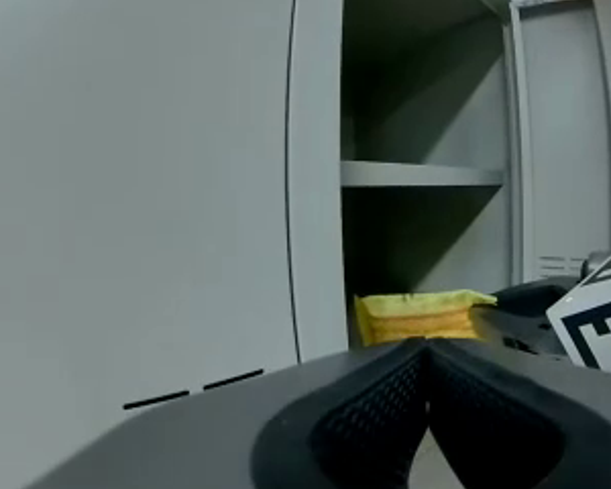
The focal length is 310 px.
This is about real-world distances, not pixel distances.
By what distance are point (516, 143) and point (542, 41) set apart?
0.131 metres

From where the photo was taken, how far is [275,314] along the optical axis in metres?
0.160

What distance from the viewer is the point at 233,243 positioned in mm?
146

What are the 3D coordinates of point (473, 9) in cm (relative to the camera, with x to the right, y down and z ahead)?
(18.7, -29.1, 26.9)

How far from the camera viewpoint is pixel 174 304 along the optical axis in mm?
139

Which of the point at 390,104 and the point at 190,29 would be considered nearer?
the point at 190,29

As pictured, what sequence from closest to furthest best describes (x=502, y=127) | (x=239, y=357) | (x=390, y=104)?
(x=239, y=357) → (x=502, y=127) → (x=390, y=104)

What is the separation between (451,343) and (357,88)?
0.620 meters

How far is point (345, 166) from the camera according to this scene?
22.8cm

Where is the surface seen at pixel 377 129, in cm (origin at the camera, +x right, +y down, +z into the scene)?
(13.1, -22.2, 55.6)

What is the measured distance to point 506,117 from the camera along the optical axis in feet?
1.022

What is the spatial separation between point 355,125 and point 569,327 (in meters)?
0.578

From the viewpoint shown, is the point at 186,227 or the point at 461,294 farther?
the point at 461,294

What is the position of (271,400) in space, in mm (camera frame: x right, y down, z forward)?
(-10, 41, 83)

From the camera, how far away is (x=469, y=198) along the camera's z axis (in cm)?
38.9

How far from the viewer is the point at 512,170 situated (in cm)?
29.2

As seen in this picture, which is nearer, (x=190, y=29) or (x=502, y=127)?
(x=190, y=29)

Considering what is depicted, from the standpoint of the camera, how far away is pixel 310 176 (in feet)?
0.521

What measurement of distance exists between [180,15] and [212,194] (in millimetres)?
80

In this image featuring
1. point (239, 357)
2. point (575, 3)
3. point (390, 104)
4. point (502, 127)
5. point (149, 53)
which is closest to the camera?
point (149, 53)

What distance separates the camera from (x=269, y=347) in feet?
0.527

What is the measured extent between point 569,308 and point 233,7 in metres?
0.232

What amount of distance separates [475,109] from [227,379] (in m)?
0.420
